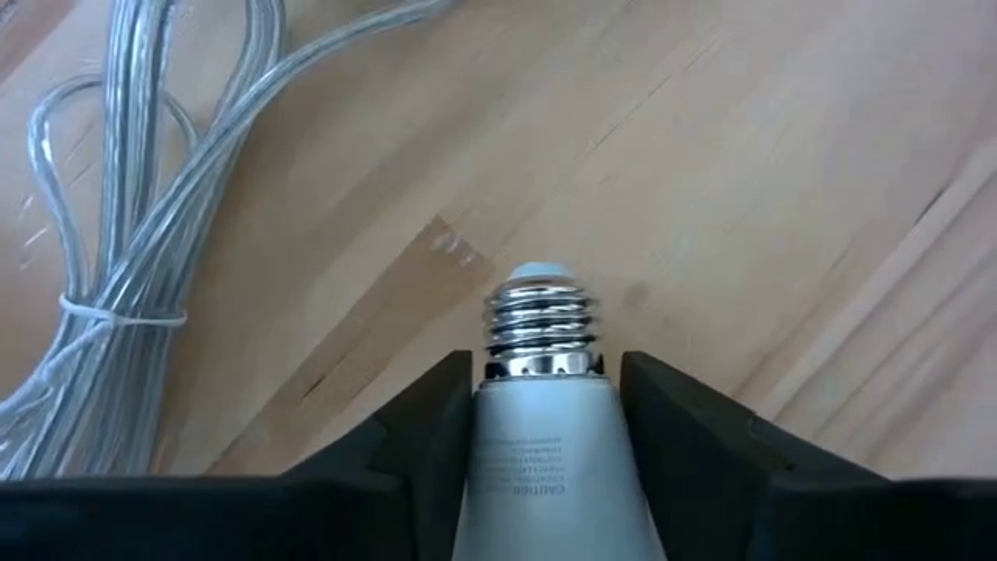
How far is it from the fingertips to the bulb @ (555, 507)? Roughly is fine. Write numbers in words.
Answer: three centimetres
